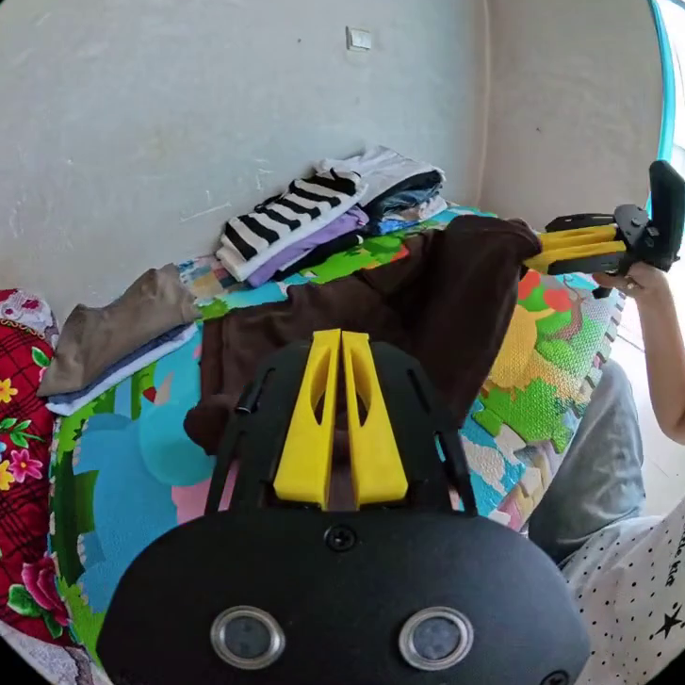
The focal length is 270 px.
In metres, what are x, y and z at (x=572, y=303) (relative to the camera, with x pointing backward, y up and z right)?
(-0.534, 0.094, 0.605)

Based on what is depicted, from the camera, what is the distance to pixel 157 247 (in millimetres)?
802

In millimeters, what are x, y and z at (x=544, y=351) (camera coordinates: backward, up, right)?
(-448, -24, 411)

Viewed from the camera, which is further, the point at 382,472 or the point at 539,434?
the point at 539,434

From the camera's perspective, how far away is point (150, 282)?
66.0 cm

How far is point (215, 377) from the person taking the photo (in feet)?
1.654

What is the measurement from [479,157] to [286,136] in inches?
62.00

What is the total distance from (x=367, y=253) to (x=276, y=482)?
2.724ft

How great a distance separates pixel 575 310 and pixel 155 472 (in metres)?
0.975

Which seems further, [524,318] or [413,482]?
[524,318]

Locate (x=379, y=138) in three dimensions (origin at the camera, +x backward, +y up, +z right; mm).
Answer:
(-1062, 1001, 175)

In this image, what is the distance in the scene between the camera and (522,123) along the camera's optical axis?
1173 millimetres

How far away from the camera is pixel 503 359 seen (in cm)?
45.1

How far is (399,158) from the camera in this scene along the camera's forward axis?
96.4 centimetres

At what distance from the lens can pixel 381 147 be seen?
1.025 metres

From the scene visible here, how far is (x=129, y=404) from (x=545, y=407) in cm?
82.4

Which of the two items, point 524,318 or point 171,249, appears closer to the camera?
point 524,318

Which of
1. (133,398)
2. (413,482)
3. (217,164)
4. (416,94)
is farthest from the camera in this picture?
(416,94)

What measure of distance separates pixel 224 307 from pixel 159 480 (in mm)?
469

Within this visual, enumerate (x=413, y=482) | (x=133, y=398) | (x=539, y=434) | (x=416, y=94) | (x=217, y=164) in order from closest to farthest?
(x=413, y=482) → (x=539, y=434) → (x=133, y=398) → (x=217, y=164) → (x=416, y=94)

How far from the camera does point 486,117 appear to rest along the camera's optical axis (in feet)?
4.372

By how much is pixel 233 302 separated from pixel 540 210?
208.9cm

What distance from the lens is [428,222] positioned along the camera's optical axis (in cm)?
97.8
